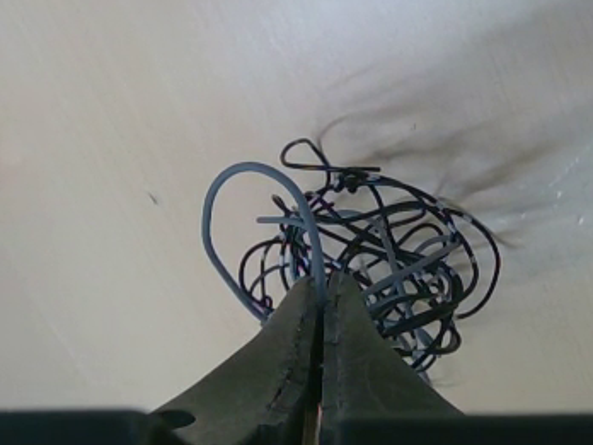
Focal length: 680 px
### Identify whichever of the spot at x=63, y=283 and the spot at x=45, y=41 lies farther from the camera.
The spot at x=63, y=283.

### Estimate how far the spot at x=45, y=41 lies from the spot at x=5, y=52 in the physical scene.
Roughly 2.8 centimeters.

### what depth is the spot at x=166, y=341 at
Roughly 33.2 centimeters.

### how far is it the spot at x=101, y=248 to the spot at x=166, y=341
Roughly 5.4 centimeters.

### Nearer to camera: the spot at x=101, y=248, or the spot at x=585, y=346?
The spot at x=585, y=346.

